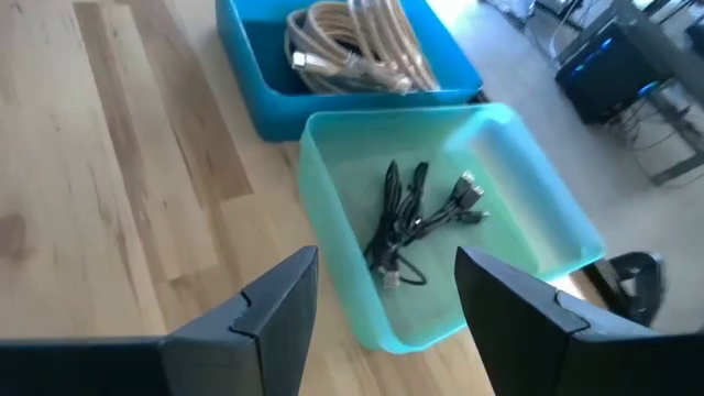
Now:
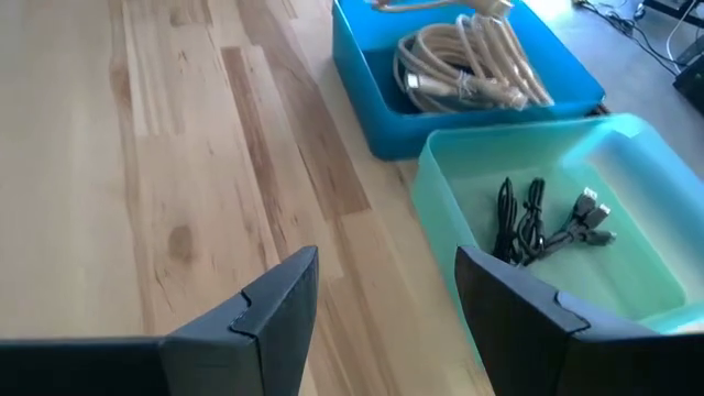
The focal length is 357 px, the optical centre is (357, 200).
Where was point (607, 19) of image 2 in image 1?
[505, 15]
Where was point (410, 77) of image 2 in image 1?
[297, 55]
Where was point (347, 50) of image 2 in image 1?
[231, 20]
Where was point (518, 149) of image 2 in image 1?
[403, 133]
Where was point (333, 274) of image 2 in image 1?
[207, 263]
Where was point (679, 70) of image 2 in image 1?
[559, 67]
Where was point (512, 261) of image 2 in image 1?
[389, 241]
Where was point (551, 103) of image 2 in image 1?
[436, 89]
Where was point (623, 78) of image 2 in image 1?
[516, 70]
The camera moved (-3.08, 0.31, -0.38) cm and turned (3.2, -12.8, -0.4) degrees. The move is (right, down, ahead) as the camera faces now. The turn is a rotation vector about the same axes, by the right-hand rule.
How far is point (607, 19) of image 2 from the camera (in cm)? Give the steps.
Match in image 1: (505, 15)
Lens distortion: small
With the camera's turn undone = (505, 15) rotated by (-3.2, 12.8, 0.4) degrees = (605, 19)
Disparity in x = 605 - 607 = -2 px, too small to triangulate
Depth by eye ~ 269.5 cm
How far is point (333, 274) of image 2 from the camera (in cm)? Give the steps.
Match in image 1: (207, 263)
Lens distortion: small
With the camera's turn undone = (207, 263) rotated by (-3.2, 12.8, 0.4) degrees = (293, 278)
Disparity in x = 293 - 333 = -40 px
Pixels from centre = 293 - 357 = -64 px
Depth = (focal length * move right - pixels from centre * move ahead) / disparity = (357 * (-3.08) - (-64) * (-0.38)) / (-40) = (-1099.56 - 24.32) / (-40) = -1123.88 / (-40) = 28.1 cm
